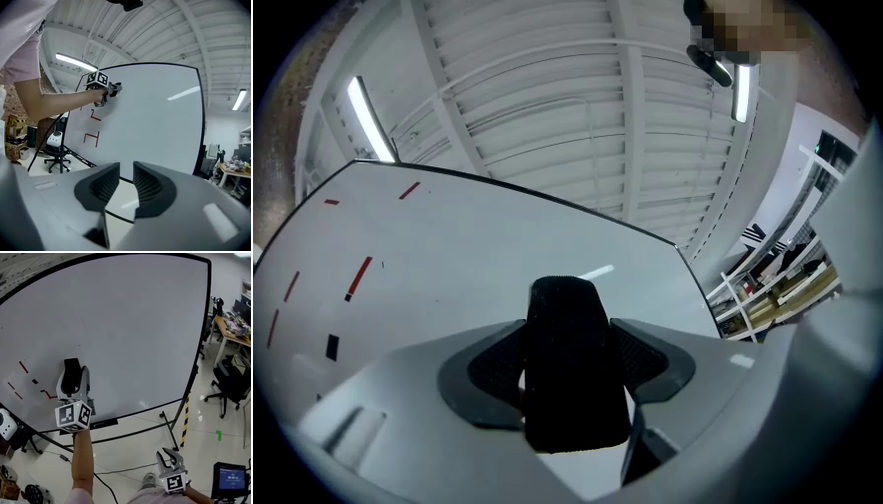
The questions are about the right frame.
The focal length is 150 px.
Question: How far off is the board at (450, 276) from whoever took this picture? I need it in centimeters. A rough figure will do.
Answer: It's 15 centimeters away.

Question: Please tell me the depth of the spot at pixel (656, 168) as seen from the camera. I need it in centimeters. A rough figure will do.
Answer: The spot at pixel (656, 168) sits about 149 centimeters away.

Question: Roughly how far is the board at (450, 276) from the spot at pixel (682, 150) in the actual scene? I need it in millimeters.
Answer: The distance is about 2215 millimeters.

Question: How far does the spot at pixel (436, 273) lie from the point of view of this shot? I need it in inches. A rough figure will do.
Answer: Estimated at 6 inches.

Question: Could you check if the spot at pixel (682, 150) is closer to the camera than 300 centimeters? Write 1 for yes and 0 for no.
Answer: 1

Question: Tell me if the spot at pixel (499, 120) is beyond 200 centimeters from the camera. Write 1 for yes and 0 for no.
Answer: 0

